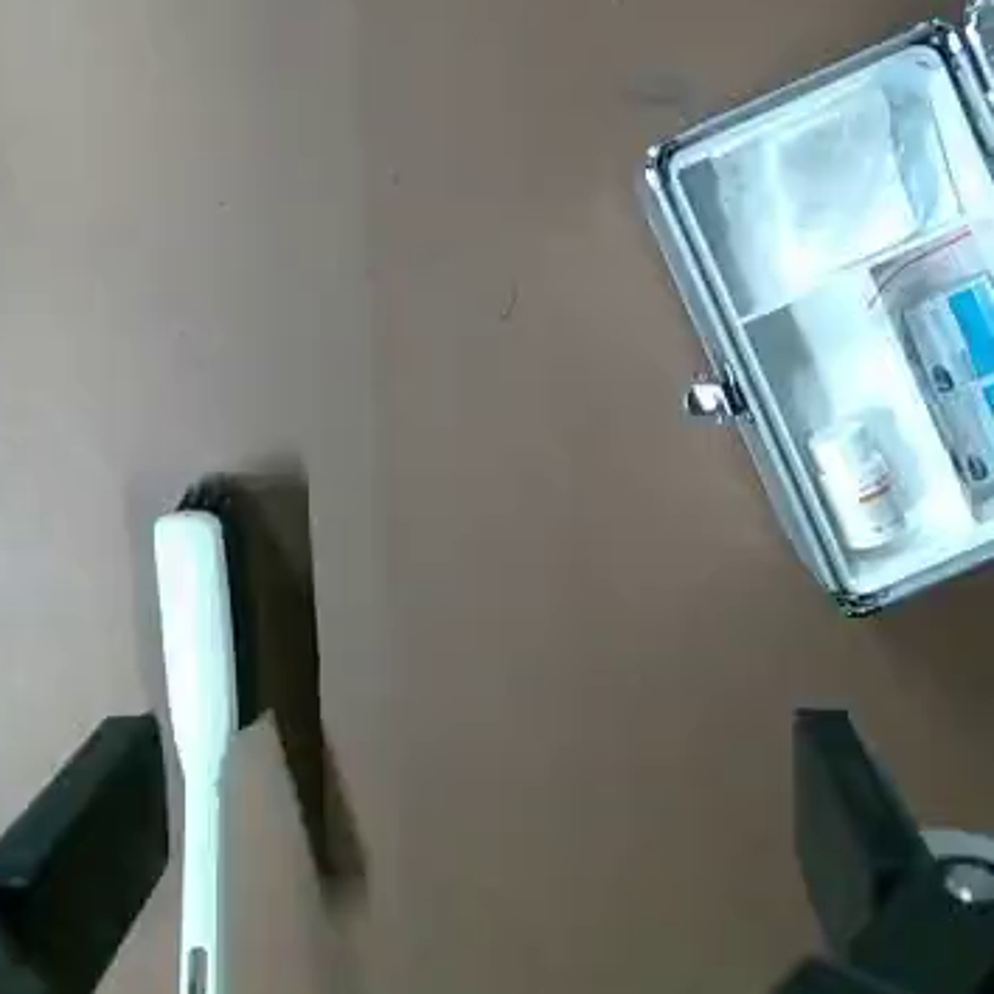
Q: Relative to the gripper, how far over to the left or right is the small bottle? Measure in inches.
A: 6.2 right
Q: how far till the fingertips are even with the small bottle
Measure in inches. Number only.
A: 14.7
